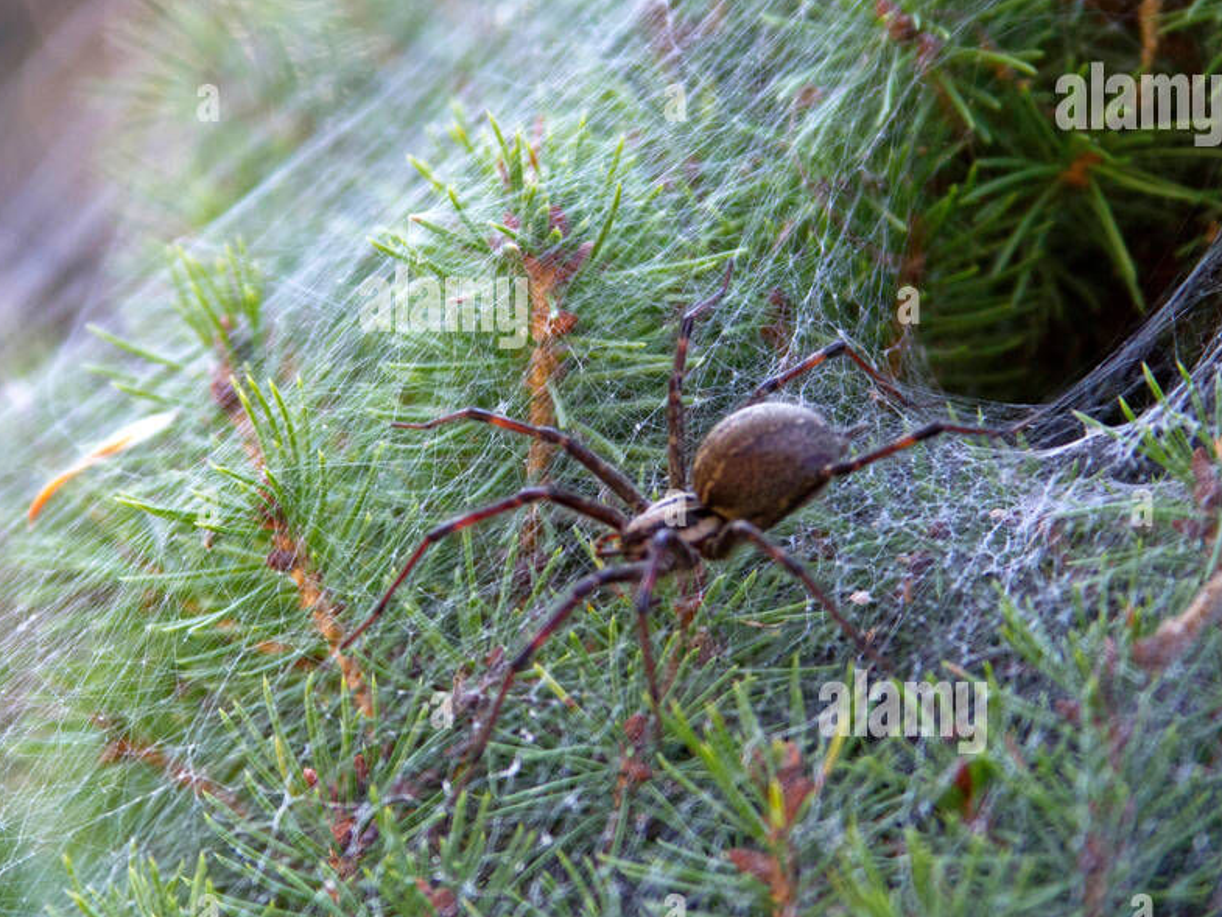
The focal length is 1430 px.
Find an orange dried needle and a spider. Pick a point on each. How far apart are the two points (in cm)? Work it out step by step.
Orange dried needle: at (101, 455), depth ≈ 11.2 cm
Spider: at (693, 502), depth ≈ 9.9 cm
Offset in the image plane ≈ 4.4 cm
Depth offset = 11.2 - 9.9 = 1.3 cm
Total distance = √(offset in the image plane² + depth offset²) = √(4.4² + 1.3²) = 4.6 cm
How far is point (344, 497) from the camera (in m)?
0.093
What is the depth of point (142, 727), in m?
0.093
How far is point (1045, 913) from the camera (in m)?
0.071
